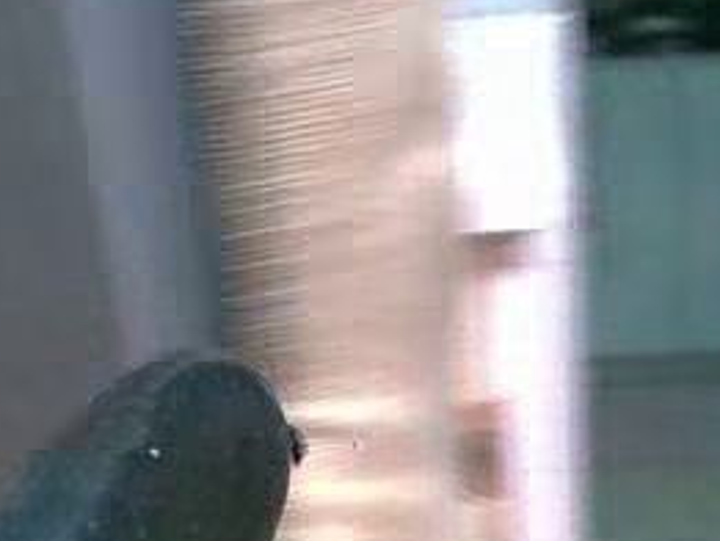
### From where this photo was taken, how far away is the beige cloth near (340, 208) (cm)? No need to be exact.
It's roughly 20 cm from the lens.

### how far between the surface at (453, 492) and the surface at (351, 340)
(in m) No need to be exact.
I get 0.05 m.

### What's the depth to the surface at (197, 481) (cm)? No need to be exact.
Maybe 8 cm.

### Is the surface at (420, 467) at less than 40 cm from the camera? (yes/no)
yes

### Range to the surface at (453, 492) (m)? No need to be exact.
About 0.24 m from the camera.

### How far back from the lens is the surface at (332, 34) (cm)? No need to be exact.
It's about 20 cm away.

